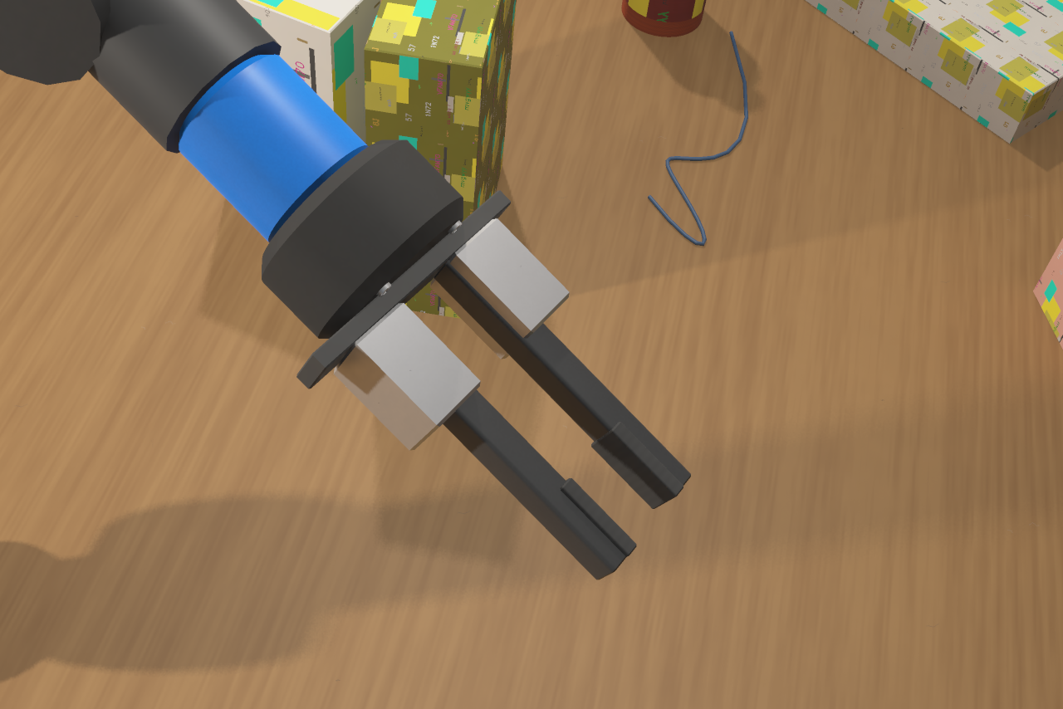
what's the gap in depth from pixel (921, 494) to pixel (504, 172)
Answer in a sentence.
The distance from the camera to pixel (504, 172) minus the distance to pixel (921, 494) comes out to 152 millimetres.
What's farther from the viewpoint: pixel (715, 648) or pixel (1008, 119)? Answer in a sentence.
Checking pixel (715, 648) against pixel (1008, 119), the farther from the camera turns out to be pixel (1008, 119).
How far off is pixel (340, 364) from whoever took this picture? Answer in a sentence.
The distance between the lens and pixel (340, 364) is 397 millimetres.
